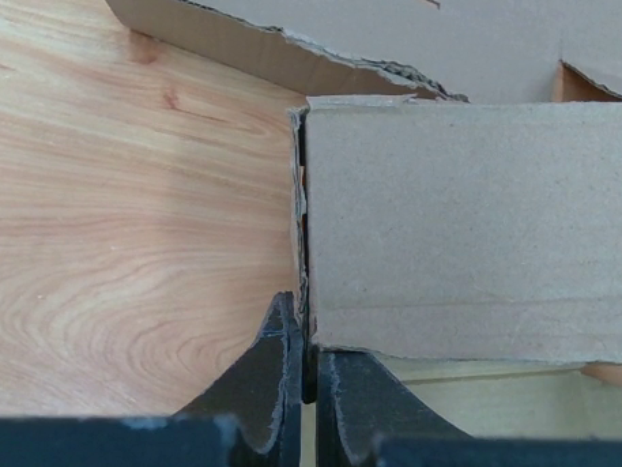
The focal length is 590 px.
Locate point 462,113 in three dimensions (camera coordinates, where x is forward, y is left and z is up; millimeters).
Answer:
(129, -33, 26)

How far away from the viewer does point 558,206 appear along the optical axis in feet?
0.39

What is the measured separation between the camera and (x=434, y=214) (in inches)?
4.70

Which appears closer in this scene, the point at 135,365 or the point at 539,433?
the point at 135,365

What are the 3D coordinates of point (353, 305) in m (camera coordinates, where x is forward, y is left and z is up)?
(0.112, -0.008, -0.014)

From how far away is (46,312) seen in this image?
0.648 ft

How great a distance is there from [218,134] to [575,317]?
15.3cm

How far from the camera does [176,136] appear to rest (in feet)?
0.73

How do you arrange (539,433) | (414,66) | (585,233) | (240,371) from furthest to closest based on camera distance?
(414,66), (539,433), (585,233), (240,371)

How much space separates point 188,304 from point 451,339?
0.395 feet

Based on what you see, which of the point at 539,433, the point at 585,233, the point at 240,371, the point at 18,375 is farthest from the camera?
the point at 539,433

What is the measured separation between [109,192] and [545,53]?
0.20m

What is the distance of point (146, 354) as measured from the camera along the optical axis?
0.20 meters

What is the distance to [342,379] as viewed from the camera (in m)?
0.09

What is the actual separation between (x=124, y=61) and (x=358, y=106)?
132mm

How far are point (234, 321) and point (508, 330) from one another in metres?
0.12

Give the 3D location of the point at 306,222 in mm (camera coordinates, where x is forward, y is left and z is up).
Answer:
(121, 1, 2)

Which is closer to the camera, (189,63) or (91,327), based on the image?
(91,327)

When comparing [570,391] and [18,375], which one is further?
[570,391]

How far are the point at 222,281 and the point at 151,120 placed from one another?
0.07 m

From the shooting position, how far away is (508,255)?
11.6 cm

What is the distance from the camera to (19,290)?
198mm

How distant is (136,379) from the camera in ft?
0.65
